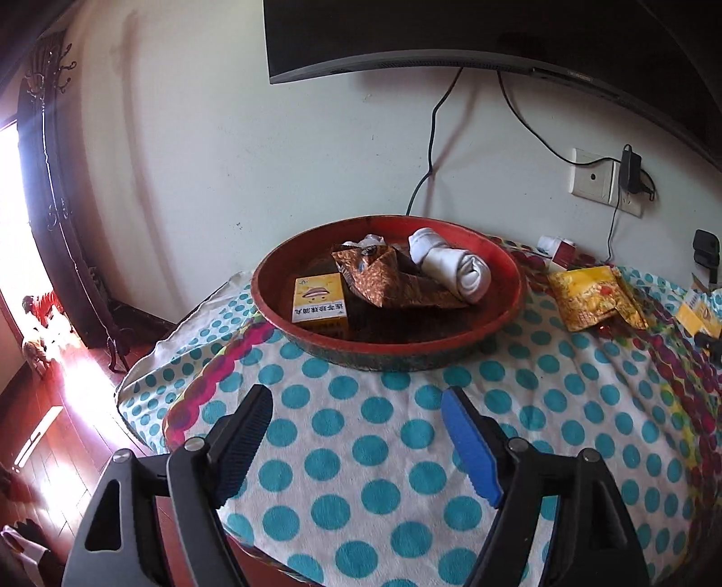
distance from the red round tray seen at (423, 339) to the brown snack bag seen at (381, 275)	7.4 centimeters
